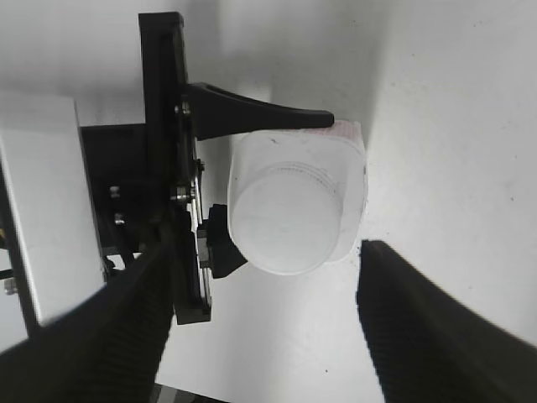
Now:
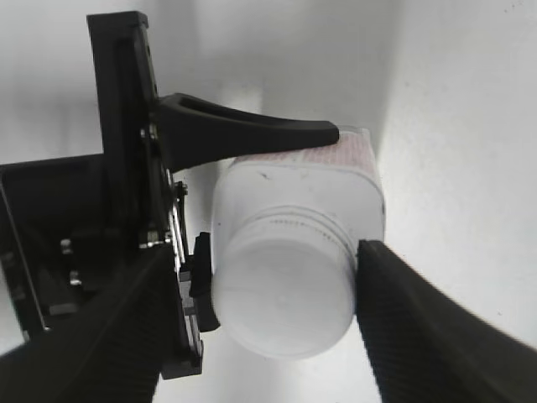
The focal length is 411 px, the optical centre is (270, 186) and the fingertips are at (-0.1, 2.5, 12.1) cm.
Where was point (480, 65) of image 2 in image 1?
[455, 70]
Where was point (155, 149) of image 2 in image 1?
[186, 123]
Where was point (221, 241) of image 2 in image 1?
[237, 190]
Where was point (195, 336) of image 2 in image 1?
[206, 289]
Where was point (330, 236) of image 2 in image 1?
[322, 181]
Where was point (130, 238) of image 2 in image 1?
[163, 190]
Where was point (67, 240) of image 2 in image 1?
[115, 187]
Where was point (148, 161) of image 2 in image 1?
[179, 132]
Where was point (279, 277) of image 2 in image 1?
[283, 207]
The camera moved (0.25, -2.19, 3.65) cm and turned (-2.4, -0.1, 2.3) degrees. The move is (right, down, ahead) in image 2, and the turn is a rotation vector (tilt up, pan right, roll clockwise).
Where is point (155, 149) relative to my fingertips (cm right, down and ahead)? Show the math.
Same point in image 1: (186, 123)
Lens distortion: small
With the camera's turn undone = (186, 123) rotated by (2.4, 0.1, -2.3) degrees = (183, 109)
Parallax in y = 109 − 149 = -40 px
Pixels from centre = 109 − 186 = -77 px
Depth = (focal length × move down − pixels from centre × move ahead) / parallax = (411 × (-2.19) − (-77) × 3.65) / (-40) = (-900.09 − (-281.05)) / (-40) = -619.04 / (-40) = 15.5 cm
Right of the camera = (x − centre x) × depth / focal length = (155 − 270) × 15.5 / 411 = -4.3 cm
Down from the camera = (y − centre y) × depth / focal length = (149 − 186) × 15.5 / 411 = -1.4 cm
Offset = (right, down, depth) − fingertips = (-4.3, -1.4, 15.5) − (-0.1, 2.5, 12.1) = (-4.2, -3.9, 3.4) cm
Between the fingers? no
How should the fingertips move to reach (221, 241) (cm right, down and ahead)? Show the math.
Same point in image 1: (237, 190)
Lens distortion: small
With the camera's turn undone = (237, 190) rotated by (2.4, 0.1, -2.3) degrees = (238, 174)
Parallax in y = 174 − 241 = -67 px
Pixels from centre = 174 − 186 = -12 px
Depth = (focal length × move down − pixels from centre × move ahead) / parallax = (411 × (-2.19) − (-12) × 3.65) / (-67) = (-900.09 − (-43.8)) / (-67) = -856.29 / (-67) = 12.8 cm
Right of the camera = (x − centre x) × depth / focal length = (221 − 270) × 12.8 / 411 = -1.5 cm
Down from the camera = (y − centre y) × depth / focal length = (241 − 186) × 12.8 / 411 = 1.7 cm
Offset = (right, down, depth) − fingertips = (-1.5, 1.7, 12.8) − (-0.1, 2.5, 12.1) = (-1.4, -0.8, 0.7) cm
Between the fingers? maybe
